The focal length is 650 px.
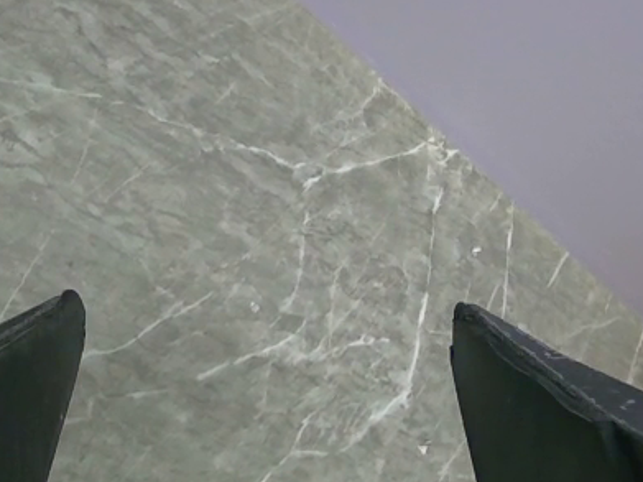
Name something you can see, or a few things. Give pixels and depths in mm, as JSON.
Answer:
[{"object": "grey marble table", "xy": [96, 86], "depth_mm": 421}]

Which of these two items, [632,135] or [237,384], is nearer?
[237,384]

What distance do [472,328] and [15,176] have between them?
0.322 m

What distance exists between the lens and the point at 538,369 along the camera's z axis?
10.3 centimetres

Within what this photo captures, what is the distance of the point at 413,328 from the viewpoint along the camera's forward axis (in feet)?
1.740

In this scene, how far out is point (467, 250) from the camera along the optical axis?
0.603 m

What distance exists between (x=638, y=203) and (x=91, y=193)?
1.646 ft

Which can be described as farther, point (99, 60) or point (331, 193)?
point (331, 193)

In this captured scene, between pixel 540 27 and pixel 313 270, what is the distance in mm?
267

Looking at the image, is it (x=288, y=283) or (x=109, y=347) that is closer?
(x=109, y=347)

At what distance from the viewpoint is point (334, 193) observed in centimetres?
52.3

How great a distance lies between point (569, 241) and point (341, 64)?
1.035 ft

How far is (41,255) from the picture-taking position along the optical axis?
1.203 ft

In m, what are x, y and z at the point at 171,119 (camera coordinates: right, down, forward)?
(-0.106, -0.086, 0.449)

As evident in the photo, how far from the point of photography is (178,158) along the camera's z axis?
0.443m

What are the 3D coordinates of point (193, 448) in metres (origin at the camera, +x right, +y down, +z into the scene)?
(-0.078, 0.126, 0.388)

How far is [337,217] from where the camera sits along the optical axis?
516mm

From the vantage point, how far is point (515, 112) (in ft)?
1.945
